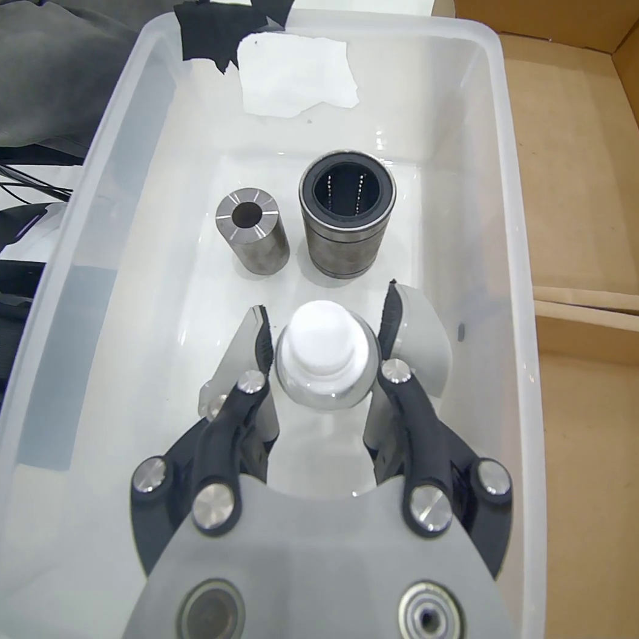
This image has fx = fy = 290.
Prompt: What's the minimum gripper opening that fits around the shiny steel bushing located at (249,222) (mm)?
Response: approximately 34 mm

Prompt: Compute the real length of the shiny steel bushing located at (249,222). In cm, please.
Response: approximately 5.8 cm

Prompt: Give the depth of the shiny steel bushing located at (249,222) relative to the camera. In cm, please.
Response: approximately 18.2 cm

